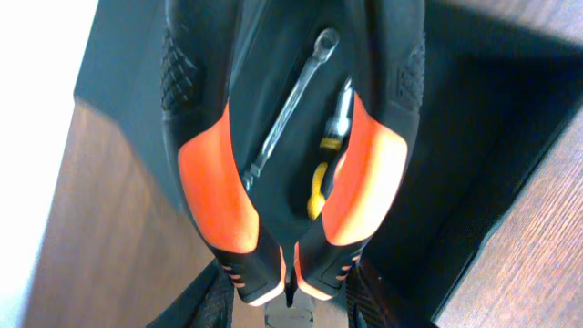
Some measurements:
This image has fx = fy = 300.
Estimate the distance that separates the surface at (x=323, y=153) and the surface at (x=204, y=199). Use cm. It comes to 19.5cm.
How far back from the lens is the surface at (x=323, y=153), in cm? 25.4cm.
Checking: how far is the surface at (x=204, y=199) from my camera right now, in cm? Roughly 6.5cm from the viewpoint.
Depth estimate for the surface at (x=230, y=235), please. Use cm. 6.8cm from the camera.
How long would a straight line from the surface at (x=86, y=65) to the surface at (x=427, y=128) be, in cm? The distance is about 37.7cm.
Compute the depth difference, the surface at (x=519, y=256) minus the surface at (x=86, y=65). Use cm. Around -11.5cm, I think.
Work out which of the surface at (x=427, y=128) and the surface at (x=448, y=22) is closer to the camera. The surface at (x=448, y=22) is in front.
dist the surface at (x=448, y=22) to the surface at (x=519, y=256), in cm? Best guess: 18.6cm.
